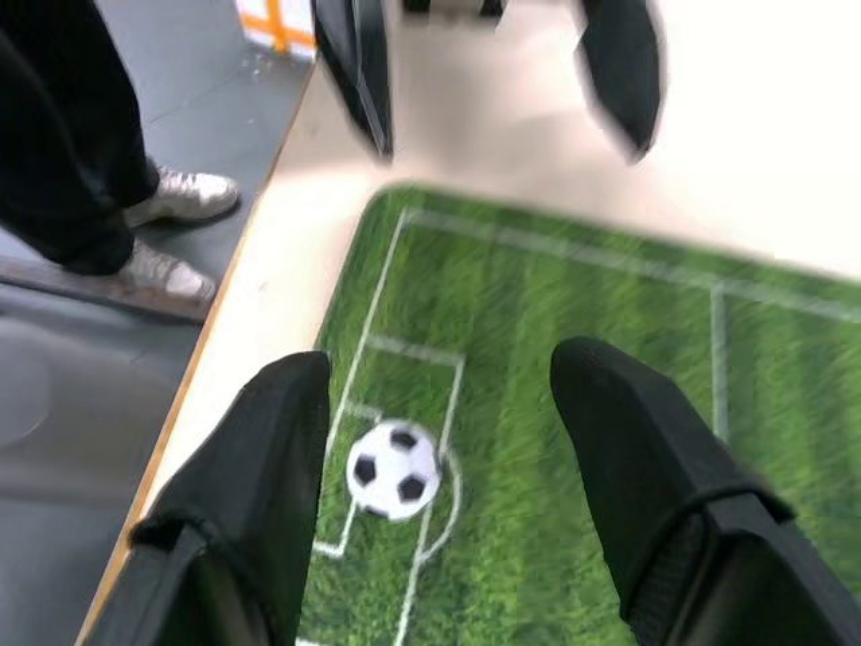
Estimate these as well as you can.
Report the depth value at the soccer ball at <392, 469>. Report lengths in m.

0.139 meters

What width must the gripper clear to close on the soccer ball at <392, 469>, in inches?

0.9 inches

